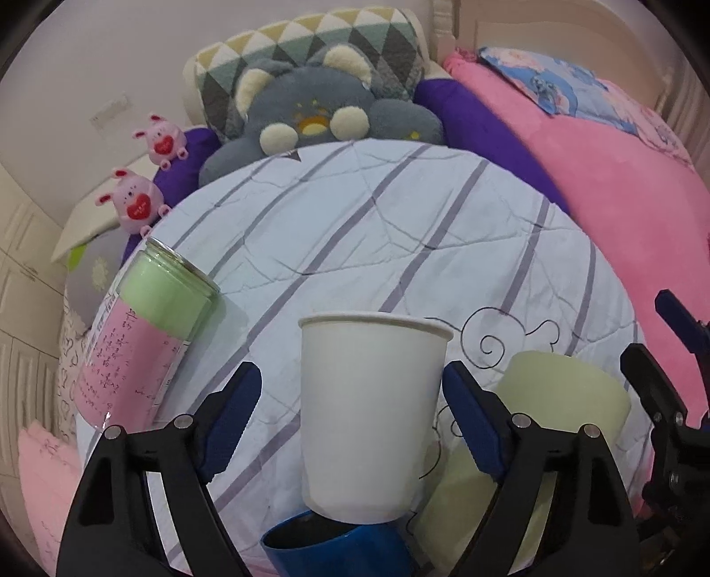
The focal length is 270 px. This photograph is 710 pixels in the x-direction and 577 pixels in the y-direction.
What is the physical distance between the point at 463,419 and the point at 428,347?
3.1cm

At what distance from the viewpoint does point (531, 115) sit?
0.493 meters

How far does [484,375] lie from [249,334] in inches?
5.91

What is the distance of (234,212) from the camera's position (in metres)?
0.221

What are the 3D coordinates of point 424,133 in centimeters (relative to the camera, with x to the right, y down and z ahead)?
(16.1, -35.4, 54.3)

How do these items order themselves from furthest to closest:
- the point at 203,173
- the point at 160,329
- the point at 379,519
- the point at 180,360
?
the point at 203,173 → the point at 180,360 → the point at 160,329 → the point at 379,519

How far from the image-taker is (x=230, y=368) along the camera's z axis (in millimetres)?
162

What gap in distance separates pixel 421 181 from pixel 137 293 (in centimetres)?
22.1

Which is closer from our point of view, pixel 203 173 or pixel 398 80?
pixel 203 173

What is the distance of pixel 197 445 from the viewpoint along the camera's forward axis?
0.059 m

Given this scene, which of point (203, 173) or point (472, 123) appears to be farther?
point (203, 173)

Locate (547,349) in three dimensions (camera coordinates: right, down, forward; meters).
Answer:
(0.124, 0.039, 0.142)

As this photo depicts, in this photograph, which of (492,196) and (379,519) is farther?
(492,196)

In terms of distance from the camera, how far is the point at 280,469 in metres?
0.132

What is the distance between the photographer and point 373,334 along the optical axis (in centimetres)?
9.4

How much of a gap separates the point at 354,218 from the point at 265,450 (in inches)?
6.71

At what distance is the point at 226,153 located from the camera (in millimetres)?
555

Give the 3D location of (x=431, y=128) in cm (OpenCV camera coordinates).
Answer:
(17.7, -36.7, 53.3)

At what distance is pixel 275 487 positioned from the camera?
12.6cm

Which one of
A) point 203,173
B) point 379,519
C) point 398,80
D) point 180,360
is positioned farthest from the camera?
point 398,80

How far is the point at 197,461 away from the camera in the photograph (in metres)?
0.055

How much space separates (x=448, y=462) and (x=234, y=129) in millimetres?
833

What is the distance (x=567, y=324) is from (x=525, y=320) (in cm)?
3.6
